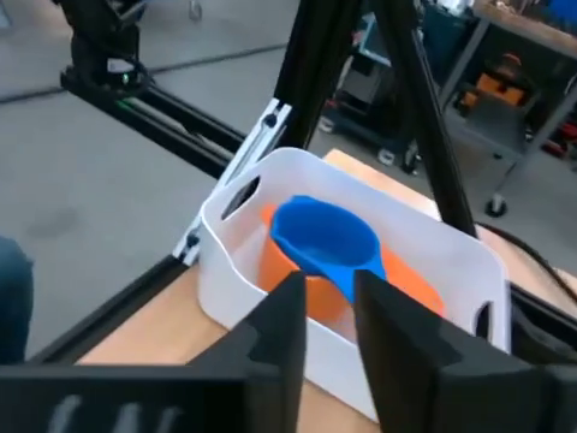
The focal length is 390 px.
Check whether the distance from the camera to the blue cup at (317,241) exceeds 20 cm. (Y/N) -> Y
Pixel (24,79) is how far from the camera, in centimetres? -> 213
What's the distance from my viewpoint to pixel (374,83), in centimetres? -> 223
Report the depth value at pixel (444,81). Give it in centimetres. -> 215
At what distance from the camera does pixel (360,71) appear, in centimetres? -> 224
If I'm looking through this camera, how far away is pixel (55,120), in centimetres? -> 190
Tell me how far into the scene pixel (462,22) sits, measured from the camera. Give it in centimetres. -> 191
